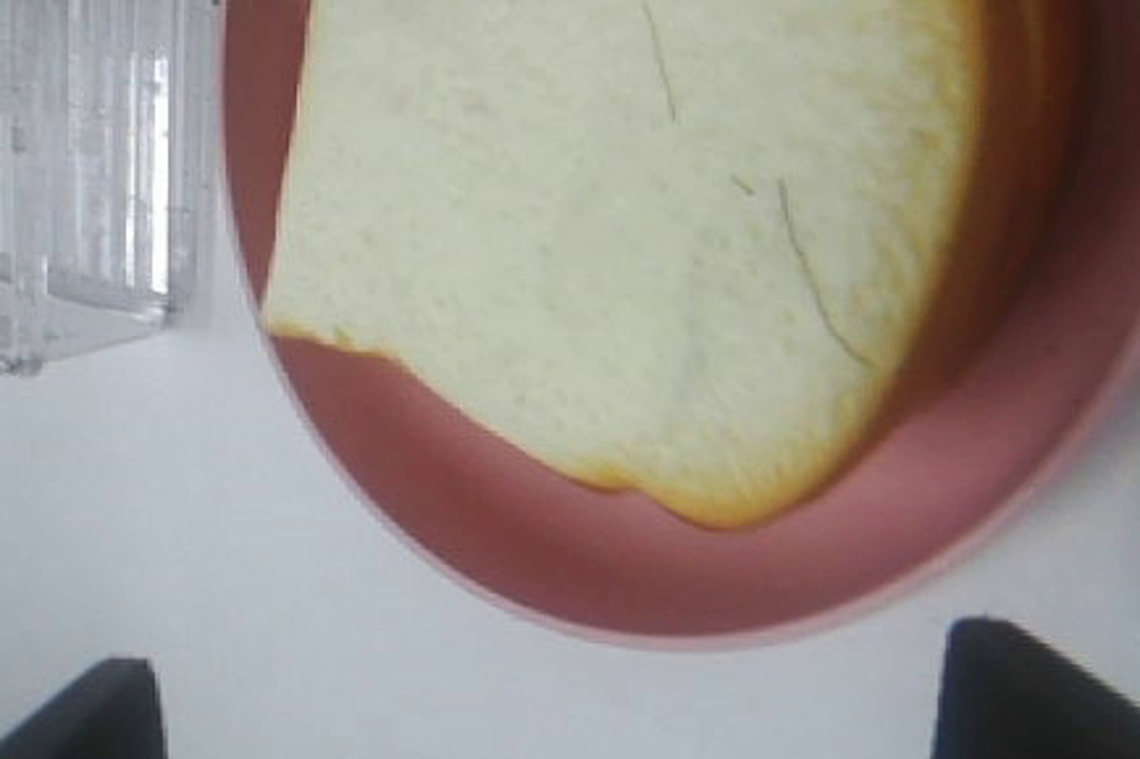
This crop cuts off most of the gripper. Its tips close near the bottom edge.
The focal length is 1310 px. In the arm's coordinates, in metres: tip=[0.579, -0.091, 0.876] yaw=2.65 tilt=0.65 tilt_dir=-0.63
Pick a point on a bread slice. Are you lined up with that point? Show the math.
Bread slice: at (650, 166)
Where the gripper would land, going straight down: (970, 418)
Error right in the picture ≈ -0.040 m
Error up in the picture ≈ 0.042 m
Picture right, in the arm's axes = (cos(yaw), sin(yaw)) = (cos(2.65), sin(2.65)) = (-0.882, 0.472)
Picture up, in the arm's axes = (-sin(yaw), cos(yaw)) = (-0.472, -0.882)
Move = error right × picture right + error up × picture up = -0.040 × (-0.882, 0.472) + 0.042 × (-0.472, -0.882) = (0.015, -0.056) m
Goal = tip + move = (0.579, -0.091) + (0.015, -0.056) = (0.594, -0.147) m
Length of the move = √(0.015² + (-0.056)²) = 0.058 m
Lined up (within 0.02 m)? 0.058 ≥ 0.02, so no
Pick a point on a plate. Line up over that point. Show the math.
Plate: at (592, 560)
Where the gripper would land, going straight down: (970, 418)
Error right in the picture ≈ -0.071 m
Error up in the picture ≈ -0.043 m
Picture right, in the arm's axes = (cos(yaw), sin(yaw)) = (cos(2.65), sin(2.65)) = (-0.882, 0.472)
Picture up, in the arm's axes = (-sin(yaw), cos(yaw)) = (-0.472, -0.882)
Move = error right × picture right + error up × picture up = -0.071 × (-0.882, 0.472) + (-0.043) × (-0.472, -0.882) = (0.083, 0.004) m
Goal = tip + move = (0.579, -0.091) + (0.083, 0.004) = (0.662, -0.087) m
Length of the move = √(0.083² + 0.004²) = 0.083 m
Already lined up (within 0.02 m)? 0.083 ≥ 0.02, so no
